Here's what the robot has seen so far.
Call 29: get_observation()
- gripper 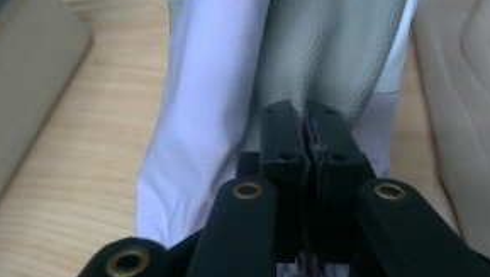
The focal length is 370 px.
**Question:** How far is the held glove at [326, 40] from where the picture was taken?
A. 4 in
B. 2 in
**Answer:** A

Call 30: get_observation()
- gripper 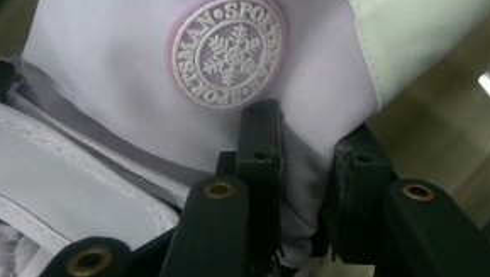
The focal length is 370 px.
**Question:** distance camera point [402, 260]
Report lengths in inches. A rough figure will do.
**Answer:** 3 in

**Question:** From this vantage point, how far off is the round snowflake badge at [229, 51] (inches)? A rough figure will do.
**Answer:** 3 in

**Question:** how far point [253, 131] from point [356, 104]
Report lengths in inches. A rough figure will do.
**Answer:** 1 in

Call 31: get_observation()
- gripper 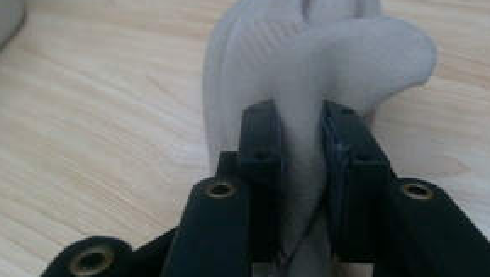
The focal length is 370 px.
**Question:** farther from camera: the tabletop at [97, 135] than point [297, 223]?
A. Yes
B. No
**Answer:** A

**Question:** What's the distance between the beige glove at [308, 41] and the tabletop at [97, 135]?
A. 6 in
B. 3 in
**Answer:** A

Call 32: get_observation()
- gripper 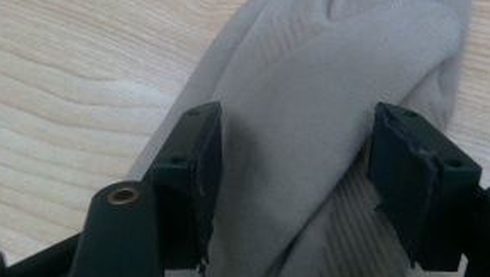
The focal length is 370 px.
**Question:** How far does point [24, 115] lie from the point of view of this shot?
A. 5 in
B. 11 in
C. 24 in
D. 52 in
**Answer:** A

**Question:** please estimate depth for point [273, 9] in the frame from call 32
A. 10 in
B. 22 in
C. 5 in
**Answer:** C

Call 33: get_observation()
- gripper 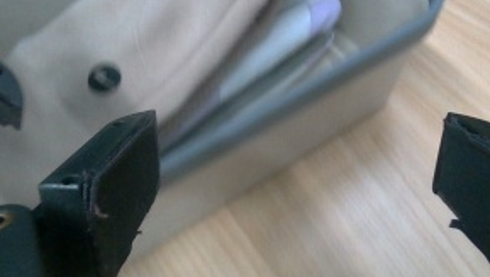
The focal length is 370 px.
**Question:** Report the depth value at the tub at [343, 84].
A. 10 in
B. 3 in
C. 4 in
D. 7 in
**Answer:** D

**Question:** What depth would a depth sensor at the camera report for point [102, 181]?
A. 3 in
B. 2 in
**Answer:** A

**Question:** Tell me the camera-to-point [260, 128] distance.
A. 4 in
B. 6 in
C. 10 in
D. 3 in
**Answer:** B

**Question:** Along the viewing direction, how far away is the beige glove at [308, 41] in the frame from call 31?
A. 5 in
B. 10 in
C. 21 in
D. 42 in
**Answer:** A

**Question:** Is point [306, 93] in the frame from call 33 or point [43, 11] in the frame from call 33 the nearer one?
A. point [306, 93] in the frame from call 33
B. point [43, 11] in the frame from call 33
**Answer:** A

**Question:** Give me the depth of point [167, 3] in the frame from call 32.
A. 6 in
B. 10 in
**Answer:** A

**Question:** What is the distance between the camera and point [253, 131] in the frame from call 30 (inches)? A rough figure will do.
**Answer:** 3 in

